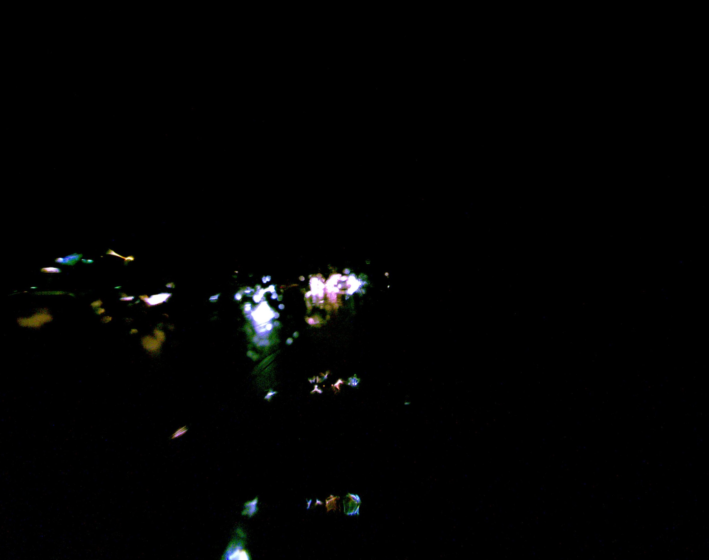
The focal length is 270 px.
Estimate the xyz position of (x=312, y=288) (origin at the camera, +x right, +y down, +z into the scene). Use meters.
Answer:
(-6.75, 1.25, 43.10)

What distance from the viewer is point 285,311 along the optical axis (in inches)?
556

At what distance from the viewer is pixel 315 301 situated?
19254mm

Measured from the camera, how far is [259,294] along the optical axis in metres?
20.9

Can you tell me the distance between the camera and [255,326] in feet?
30.2

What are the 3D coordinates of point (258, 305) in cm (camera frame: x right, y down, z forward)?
(-608, 159, 1704)

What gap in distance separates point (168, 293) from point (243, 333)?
5.38 m

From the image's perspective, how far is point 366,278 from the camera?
40677 millimetres

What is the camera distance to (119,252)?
41844mm

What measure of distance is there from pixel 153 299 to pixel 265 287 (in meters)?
10.4

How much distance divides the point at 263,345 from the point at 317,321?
3.72 m

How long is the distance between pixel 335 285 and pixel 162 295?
48.8m

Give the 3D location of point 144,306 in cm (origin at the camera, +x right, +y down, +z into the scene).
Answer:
(-818, 101, 1061)

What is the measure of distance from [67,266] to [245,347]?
31445mm

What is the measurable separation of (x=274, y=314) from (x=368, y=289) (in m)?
28.9

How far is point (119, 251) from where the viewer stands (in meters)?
41.8

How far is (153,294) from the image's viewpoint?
10.7 m

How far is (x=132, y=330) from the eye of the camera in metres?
10.4
